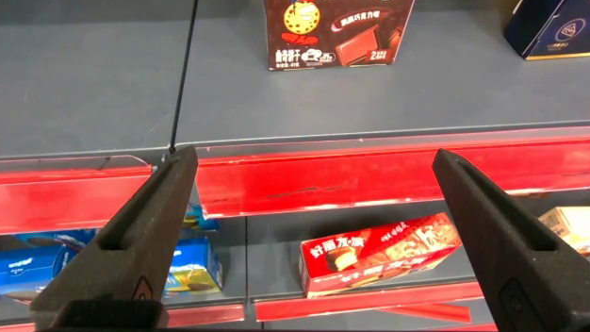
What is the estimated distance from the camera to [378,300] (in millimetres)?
512

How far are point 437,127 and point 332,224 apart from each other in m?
0.409

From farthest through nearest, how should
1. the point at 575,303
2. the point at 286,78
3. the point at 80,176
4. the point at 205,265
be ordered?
the point at 205,265
the point at 286,78
the point at 80,176
the point at 575,303

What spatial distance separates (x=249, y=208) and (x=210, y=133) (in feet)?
0.168

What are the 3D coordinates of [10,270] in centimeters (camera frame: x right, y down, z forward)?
(-37.7, 13.8, 40.4)

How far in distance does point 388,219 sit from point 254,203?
1.444 ft

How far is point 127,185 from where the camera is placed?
173 millimetres

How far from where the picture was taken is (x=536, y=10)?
20.7cm

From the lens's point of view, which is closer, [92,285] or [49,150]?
[92,285]

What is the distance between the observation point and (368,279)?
0.480m

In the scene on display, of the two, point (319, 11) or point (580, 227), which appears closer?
point (319, 11)

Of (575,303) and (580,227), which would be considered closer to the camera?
(575,303)

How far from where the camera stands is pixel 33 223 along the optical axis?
18.3cm

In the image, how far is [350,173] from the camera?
0.182 metres

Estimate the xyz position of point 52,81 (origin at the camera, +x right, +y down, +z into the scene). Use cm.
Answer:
(-16.3, -5.7, 20.4)

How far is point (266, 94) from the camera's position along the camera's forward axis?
0.200m

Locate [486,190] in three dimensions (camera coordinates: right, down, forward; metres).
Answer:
(0.062, 0.008, 0.098)

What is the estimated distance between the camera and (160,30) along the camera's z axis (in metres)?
0.236

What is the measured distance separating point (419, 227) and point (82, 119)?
0.443m

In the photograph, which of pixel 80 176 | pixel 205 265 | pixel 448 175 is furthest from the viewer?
pixel 205 265

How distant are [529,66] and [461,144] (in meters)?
0.096

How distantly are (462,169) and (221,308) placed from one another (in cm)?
48.3

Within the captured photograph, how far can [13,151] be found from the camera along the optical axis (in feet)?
0.570
